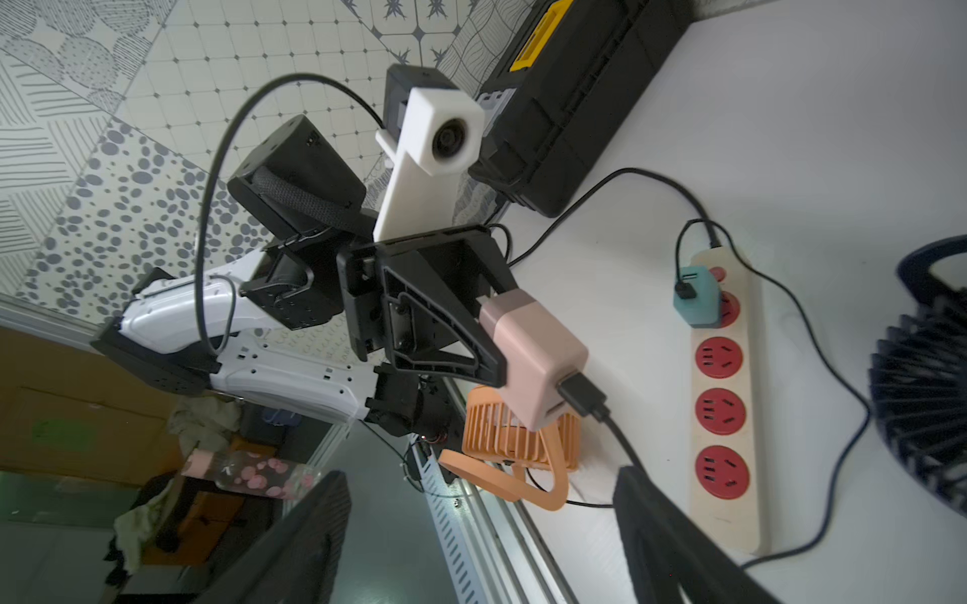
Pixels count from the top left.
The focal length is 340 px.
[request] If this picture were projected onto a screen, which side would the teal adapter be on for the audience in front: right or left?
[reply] Right.
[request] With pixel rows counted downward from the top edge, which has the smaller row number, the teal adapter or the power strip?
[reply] The teal adapter.
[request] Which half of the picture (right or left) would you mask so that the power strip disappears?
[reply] Right.
